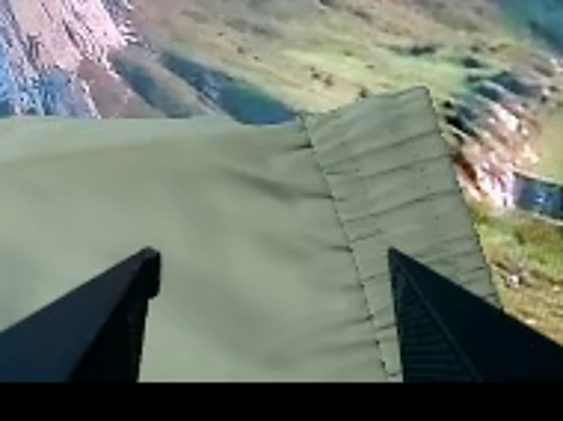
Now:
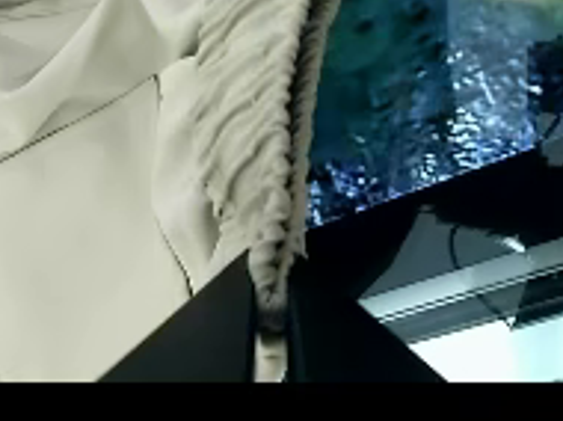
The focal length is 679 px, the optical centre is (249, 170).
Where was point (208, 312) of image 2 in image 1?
on the gripper
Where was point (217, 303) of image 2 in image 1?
on the gripper
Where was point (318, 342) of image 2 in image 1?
on the gripper
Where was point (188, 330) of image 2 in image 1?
on the gripper
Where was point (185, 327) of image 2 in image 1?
on the gripper
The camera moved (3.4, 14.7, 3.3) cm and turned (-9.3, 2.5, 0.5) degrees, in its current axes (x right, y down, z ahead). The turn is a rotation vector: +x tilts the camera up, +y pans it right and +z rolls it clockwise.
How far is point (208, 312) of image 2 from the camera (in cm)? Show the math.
In image 1: it moves with the camera, so can't triangulate
Depth by eye ≈ 12.5 cm
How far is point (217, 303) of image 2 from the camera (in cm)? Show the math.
In image 1: it moves with the camera, so can't triangulate
Depth by eye ≈ 13.0 cm
